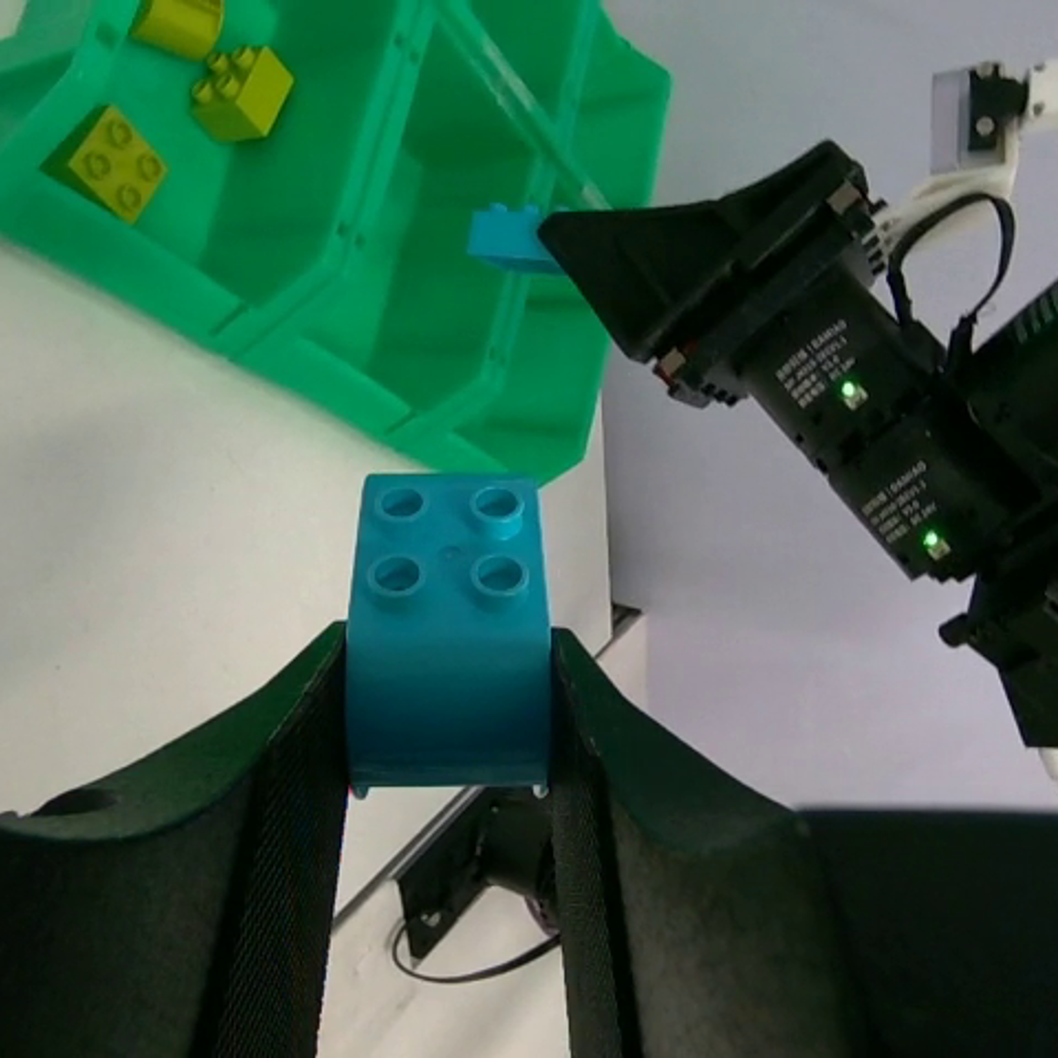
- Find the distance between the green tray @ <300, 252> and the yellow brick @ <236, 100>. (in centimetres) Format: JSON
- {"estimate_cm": 6.9}
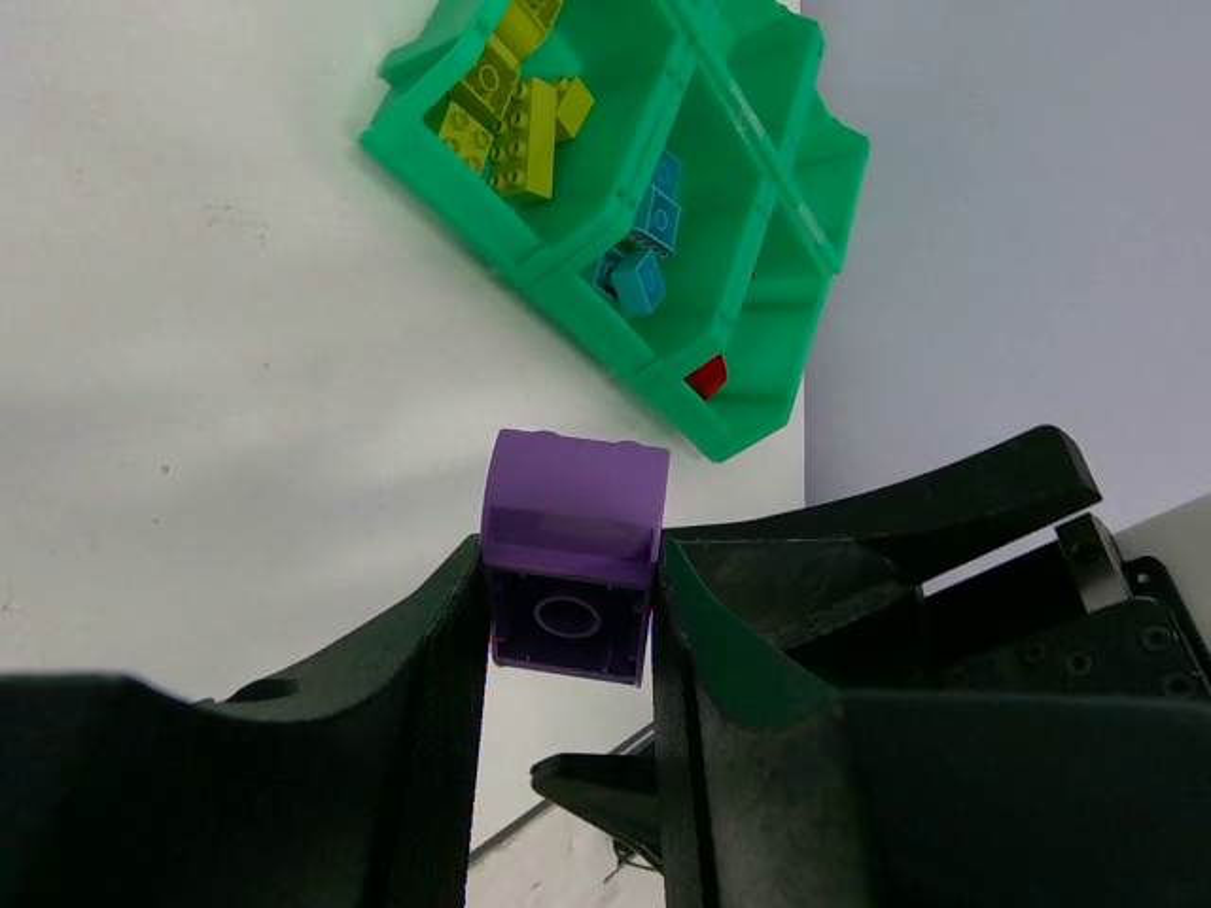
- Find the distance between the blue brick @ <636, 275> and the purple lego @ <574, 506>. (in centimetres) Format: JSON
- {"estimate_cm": 36.0}
